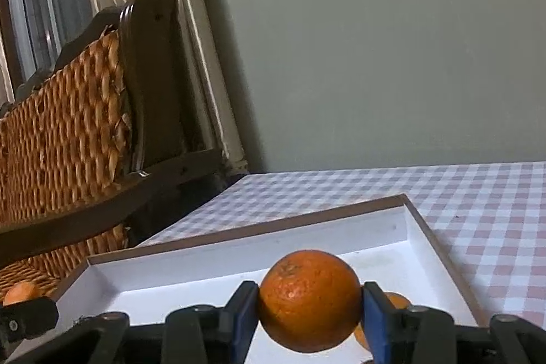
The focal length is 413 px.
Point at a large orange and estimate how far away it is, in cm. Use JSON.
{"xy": [310, 300], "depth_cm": 12.6}
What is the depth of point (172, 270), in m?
0.379
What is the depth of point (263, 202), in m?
0.583
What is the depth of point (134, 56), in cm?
64.7
